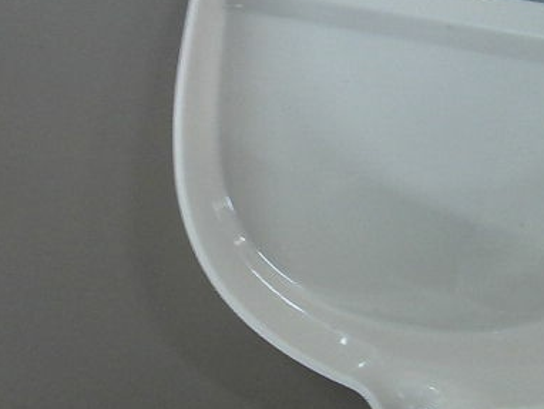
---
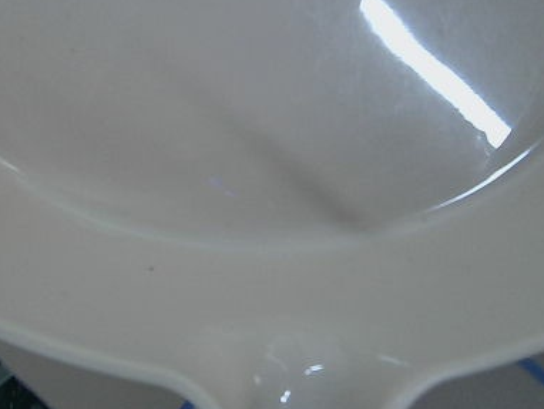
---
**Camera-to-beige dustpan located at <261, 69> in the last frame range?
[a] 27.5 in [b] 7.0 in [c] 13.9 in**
b

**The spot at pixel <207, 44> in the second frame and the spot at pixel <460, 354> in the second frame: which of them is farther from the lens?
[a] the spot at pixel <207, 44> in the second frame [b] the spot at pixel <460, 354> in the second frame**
a

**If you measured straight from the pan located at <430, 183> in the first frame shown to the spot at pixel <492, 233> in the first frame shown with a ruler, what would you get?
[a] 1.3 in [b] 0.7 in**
a

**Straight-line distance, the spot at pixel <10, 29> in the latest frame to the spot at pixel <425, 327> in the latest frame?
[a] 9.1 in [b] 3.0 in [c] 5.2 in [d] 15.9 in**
c

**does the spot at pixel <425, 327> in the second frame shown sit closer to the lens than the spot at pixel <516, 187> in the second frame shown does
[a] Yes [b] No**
a

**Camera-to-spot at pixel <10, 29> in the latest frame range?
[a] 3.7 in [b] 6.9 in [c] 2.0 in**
b

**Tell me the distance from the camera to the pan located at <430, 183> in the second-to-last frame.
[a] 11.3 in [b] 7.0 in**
a

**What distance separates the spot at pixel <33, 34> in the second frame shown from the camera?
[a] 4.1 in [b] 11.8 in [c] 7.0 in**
c

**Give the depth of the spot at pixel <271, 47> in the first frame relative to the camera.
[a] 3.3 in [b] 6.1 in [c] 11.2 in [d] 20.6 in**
c

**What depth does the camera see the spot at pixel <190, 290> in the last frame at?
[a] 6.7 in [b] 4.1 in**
a

